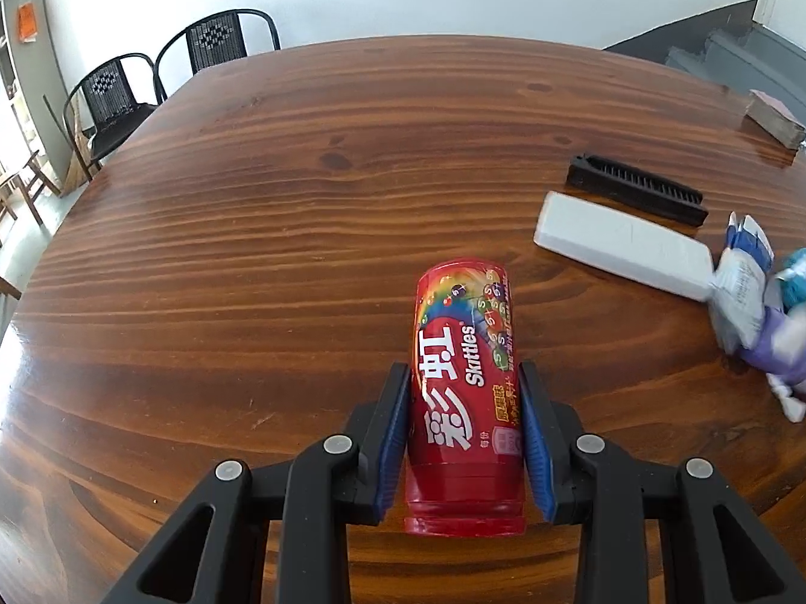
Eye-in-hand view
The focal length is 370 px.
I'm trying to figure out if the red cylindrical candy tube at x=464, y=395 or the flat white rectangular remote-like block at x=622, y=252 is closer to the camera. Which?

the red cylindrical candy tube

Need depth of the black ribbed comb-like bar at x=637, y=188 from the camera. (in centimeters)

21.3 centimeters

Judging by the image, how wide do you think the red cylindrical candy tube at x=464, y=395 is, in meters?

0.031 meters

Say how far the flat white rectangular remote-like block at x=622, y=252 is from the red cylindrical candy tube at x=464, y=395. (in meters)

0.120 meters

